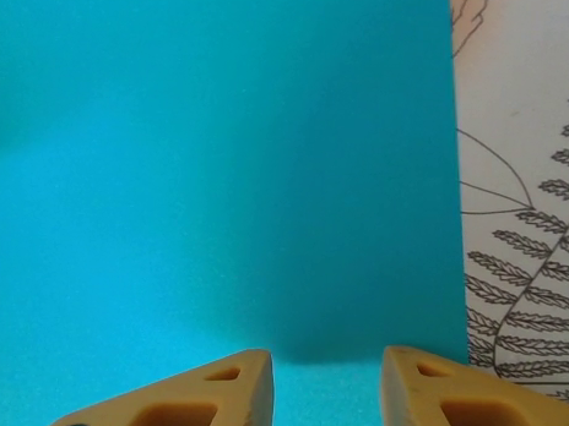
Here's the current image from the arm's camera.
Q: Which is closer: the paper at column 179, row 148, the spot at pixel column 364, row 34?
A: It's the spot at pixel column 364, row 34.
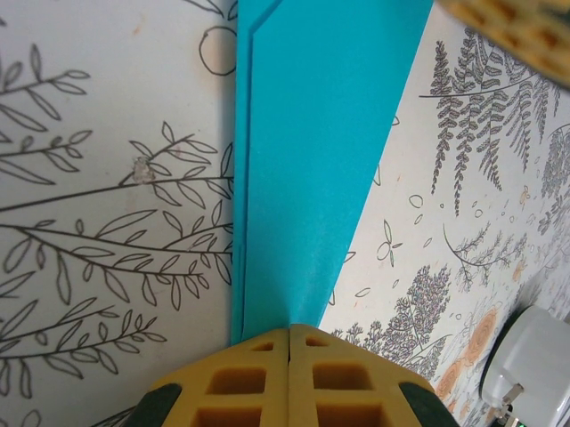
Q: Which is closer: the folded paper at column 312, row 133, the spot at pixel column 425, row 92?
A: It's the folded paper at column 312, row 133.
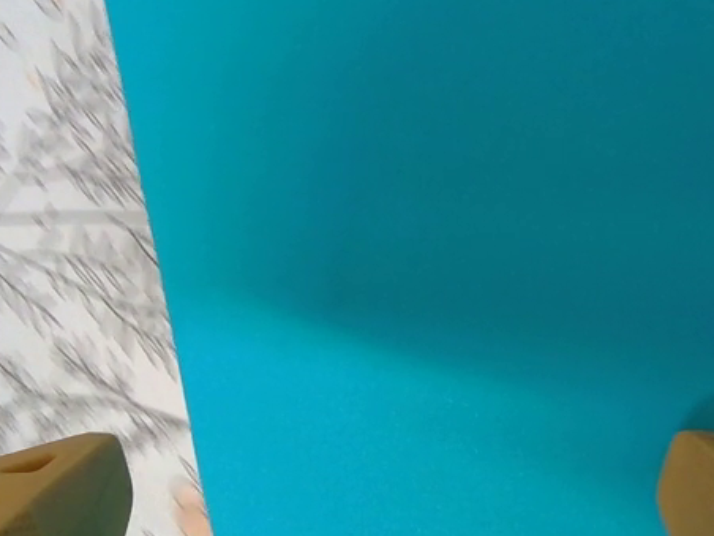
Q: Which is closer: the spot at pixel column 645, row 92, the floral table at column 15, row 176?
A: It's the spot at pixel column 645, row 92.
